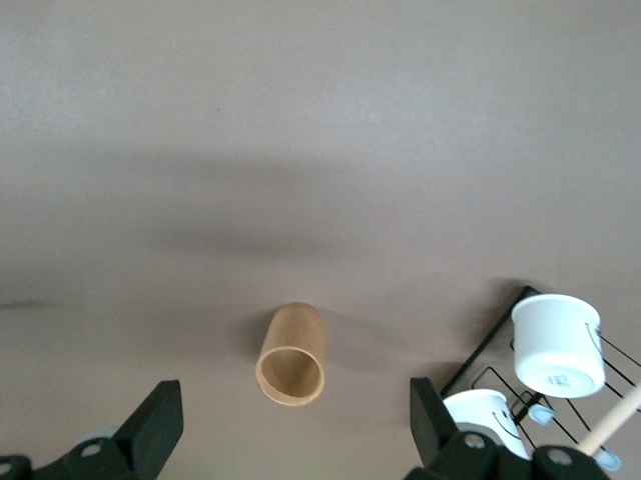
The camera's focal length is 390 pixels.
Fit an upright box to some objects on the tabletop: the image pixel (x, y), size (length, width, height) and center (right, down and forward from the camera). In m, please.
wooden cup: [290, 364], [0.084, 0.078, 0.129], [-0.033, 0.142, 0.510] m

